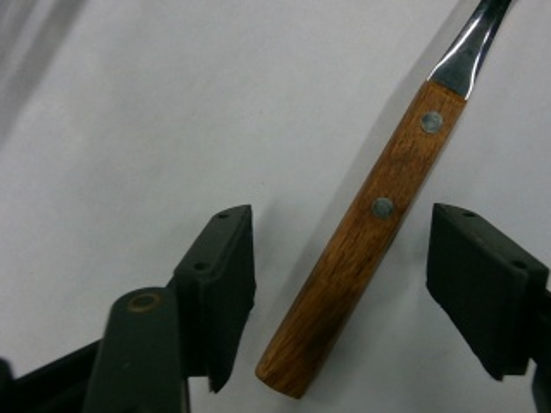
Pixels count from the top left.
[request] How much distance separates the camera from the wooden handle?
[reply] 0.108 metres.
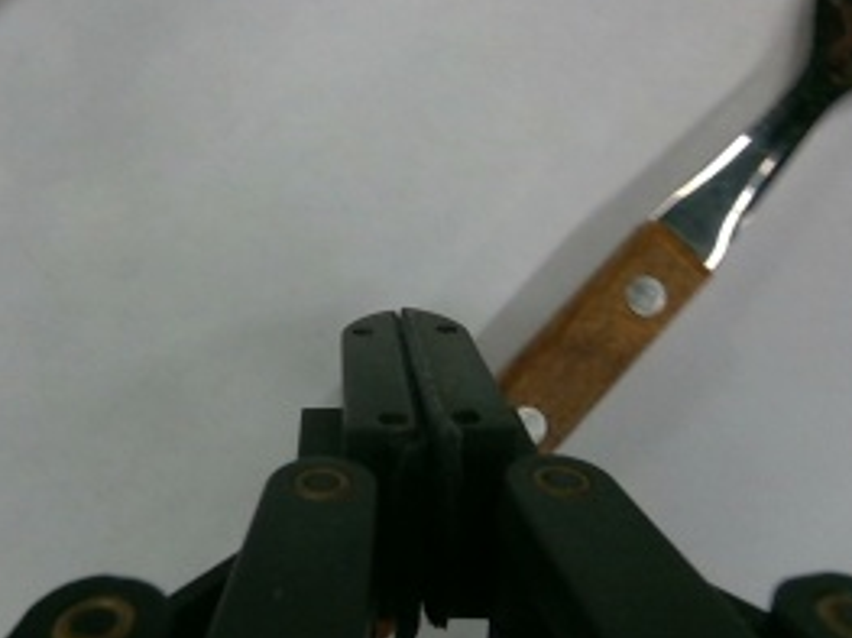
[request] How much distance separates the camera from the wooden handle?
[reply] 0.113 metres.
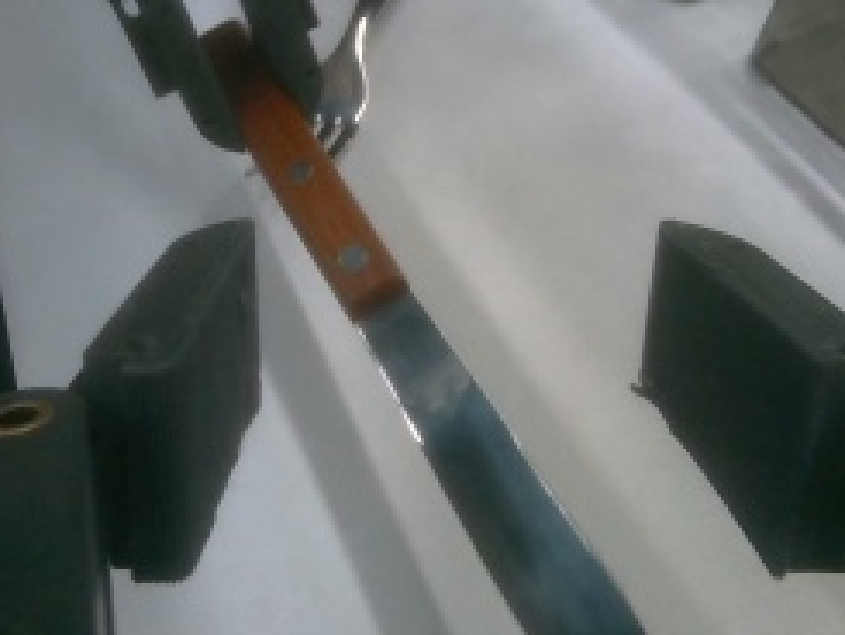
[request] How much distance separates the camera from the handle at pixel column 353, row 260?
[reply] 0.147 metres.
